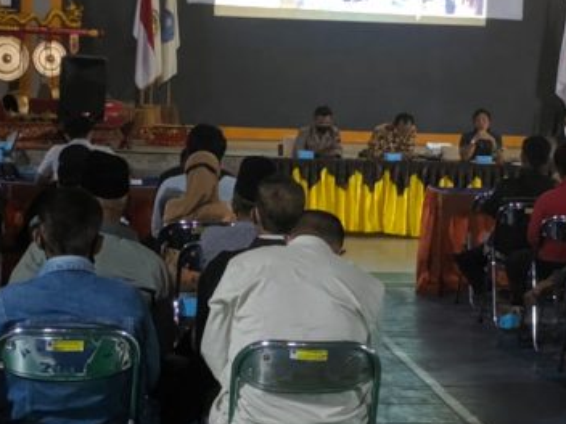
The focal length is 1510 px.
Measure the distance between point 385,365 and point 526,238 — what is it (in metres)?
1.29

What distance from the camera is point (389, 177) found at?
12598 mm

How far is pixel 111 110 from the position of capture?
14200mm

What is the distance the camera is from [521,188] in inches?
335

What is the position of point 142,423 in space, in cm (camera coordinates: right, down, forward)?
(-36, 55, 398)

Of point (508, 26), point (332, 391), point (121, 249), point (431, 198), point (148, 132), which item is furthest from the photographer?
point (508, 26)

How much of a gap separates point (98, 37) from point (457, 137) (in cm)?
408

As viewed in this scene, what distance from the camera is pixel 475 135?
1344 centimetres

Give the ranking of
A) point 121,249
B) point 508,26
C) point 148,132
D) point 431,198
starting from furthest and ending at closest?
point 508,26
point 148,132
point 431,198
point 121,249

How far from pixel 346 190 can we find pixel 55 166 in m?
4.21

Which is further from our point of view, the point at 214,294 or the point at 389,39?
the point at 389,39

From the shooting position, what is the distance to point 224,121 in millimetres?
16510

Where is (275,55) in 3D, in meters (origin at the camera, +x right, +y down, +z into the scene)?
(-0.08, -1.71, 16.51)

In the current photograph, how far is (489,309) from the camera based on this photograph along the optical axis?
357 inches

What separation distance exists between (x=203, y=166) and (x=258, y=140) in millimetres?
9815

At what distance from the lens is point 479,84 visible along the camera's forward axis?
55.2 feet

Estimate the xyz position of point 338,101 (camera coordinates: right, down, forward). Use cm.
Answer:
(61, -122, 1665)

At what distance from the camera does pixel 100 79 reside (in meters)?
13.2

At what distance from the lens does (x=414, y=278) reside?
1042cm

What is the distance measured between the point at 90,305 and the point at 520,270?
459cm

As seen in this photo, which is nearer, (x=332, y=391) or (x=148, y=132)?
(x=332, y=391)

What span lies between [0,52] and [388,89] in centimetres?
435

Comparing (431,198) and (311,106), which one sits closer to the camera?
(431,198)
